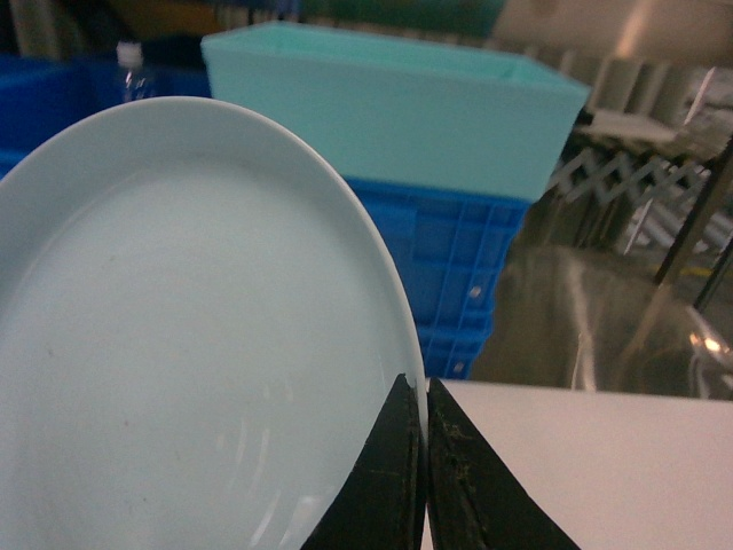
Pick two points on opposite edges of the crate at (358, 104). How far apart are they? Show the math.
Physical size ≈ 30.3 cm
Edge pixels: (212, 86), (568, 132)
Size in pixels = sqrt((568 - 212)^2 + (132 - 86)^2) = 359 px
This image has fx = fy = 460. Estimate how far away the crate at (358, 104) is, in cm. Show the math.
Distance from the camera = focal length * physical size / size in pixels = 460 * 30.3 / 359 = 38.8 cm
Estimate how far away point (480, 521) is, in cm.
6.3
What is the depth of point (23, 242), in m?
0.15
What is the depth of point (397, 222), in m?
0.43
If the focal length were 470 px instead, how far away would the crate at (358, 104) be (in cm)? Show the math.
Distance from the camera = focal length * physical size / size in pixels = 470 * 30.3 / 359 = 39.7 cm
